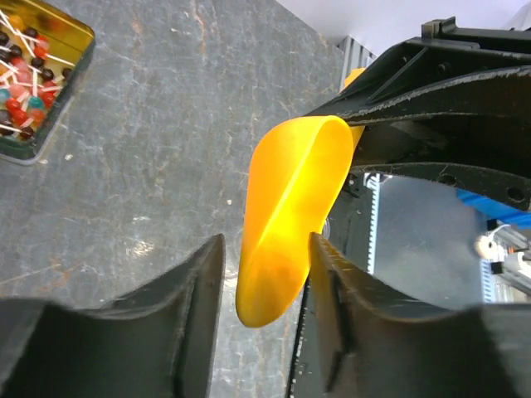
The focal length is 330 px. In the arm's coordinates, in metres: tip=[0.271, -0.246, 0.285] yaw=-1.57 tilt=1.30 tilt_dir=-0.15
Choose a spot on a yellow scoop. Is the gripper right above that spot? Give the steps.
Yellow scoop: at (301, 161)
Going straight down, the gripper lands at: (157, 294)
Gap right in the image ≈ 0.000 m
Gap up in the image ≈ 0.026 m
Image right, in the arm's axes = (cos(yaw), sin(yaw)) = (cos(-1.57), sin(-1.57)) = (0.001, -1.000)
Image up, in the arm's axes = (-sin(yaw), cos(yaw)) = (1.000, 0.001)
Move = gap right × image right + gap up × image up = 0.000 × (0.001, -1.000) + 0.026 × (1.000, 0.001) = (0.026, 0.000) m
Goal = tip + move = (0.271, -0.246) + (0.026, 0.000) = (0.297, -0.246) m
Length of the move = √(0.026² + 0.000²) = 0.026 m
Lined up (within 0.02 m)? 0.026 ≥ 0.02, so no
